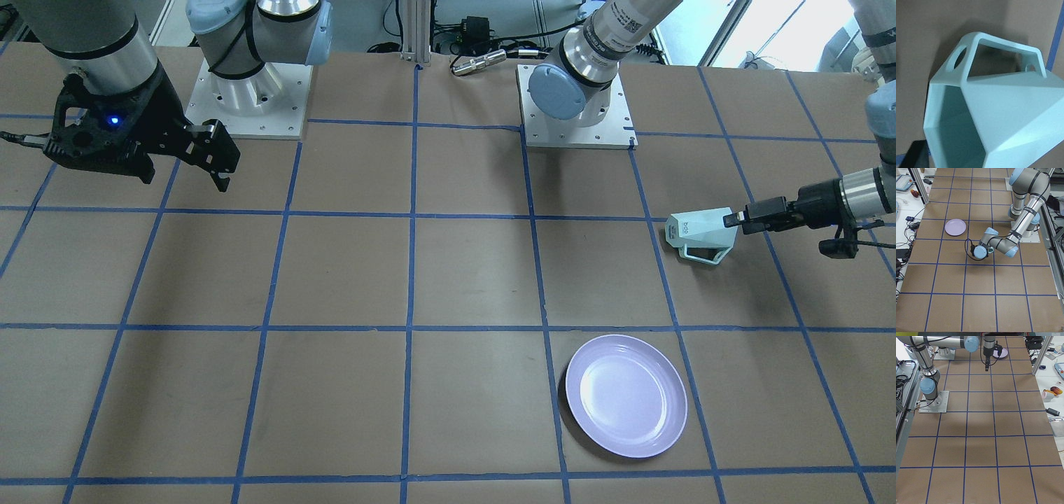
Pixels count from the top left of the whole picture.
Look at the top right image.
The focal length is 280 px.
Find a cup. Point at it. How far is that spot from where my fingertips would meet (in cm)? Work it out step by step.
Where the fingertips would meet: pixel (1012, 145), depth ≈ 16.0 cm
Cup: pixel (1001, 128), depth ≈ 17.0 cm
Ahead = object depth - fingertip depth = 17.0 - 16.0 = 1.0 cm
Right of the fingertips ≈ -0.6 cm
Down from the fingertips ≈ -0.7 cm
Distance = √(ahead² + right² + down²) = √(1.0² + (-0.6)² + (-0.7)²) = 1.4 cm
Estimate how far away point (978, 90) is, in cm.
17.8
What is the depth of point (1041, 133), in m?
0.193
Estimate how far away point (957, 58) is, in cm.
21.1
